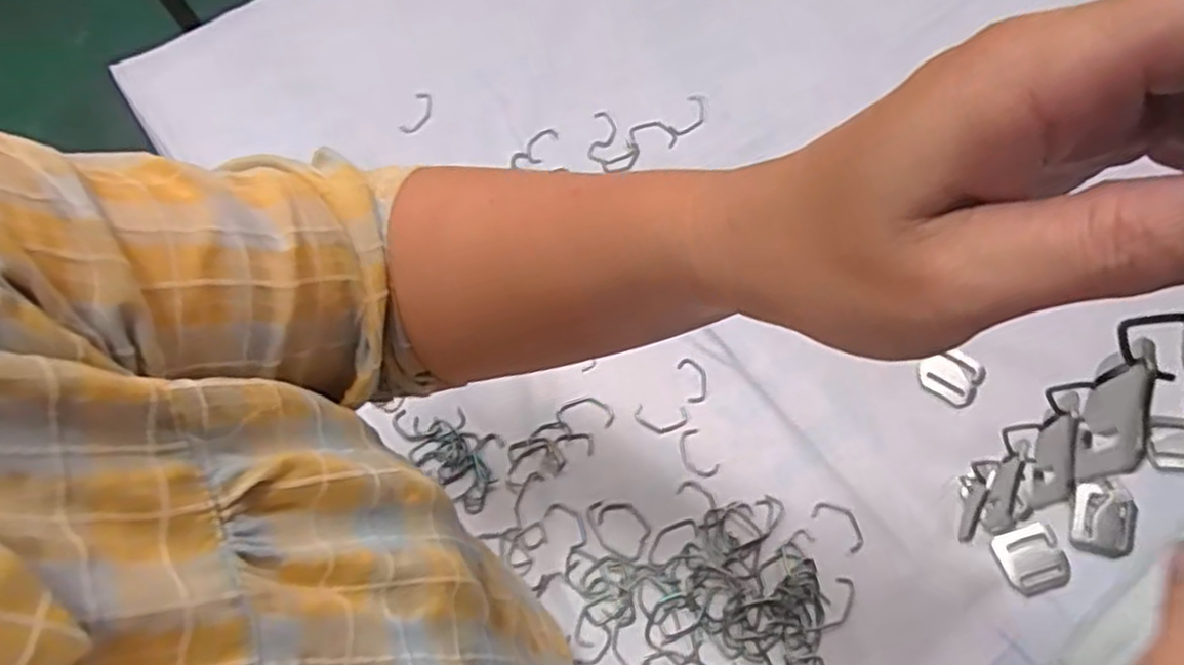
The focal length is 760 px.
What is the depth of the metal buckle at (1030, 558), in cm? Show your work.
Opposite edges: (1018, 525), (1047, 593)
Real size ≈ 4.4 cm
Size in pixels = √((1047 - 1018)² + (593 - 525)²) = 74 px
Depth = focal length × real size / size in pixels = 760 × 4.4 / 74 = 45.2 cm
